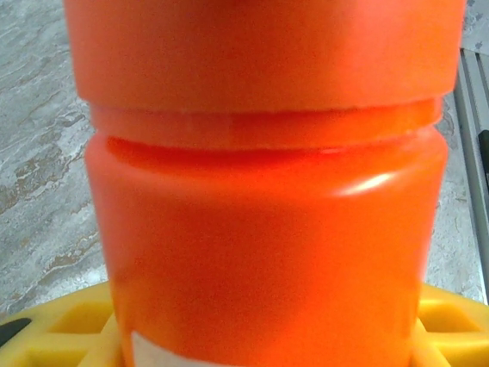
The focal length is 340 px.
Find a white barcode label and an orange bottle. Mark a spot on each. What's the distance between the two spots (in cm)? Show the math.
White barcode label: pixel (150, 354), depth ≈ 6.0 cm
Orange bottle: pixel (267, 152), depth ≈ 4.9 cm
Difference in the image plane ≈ 4.2 cm
Depth difference = 6.0 - 4.9 = 1.1 cm
Total distance = √(difference in the image plane² + depth difference²) = √(4.2² + 1.1²) = 4.3 cm
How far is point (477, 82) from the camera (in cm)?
56.2
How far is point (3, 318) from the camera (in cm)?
27.1
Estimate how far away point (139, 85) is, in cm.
4.9
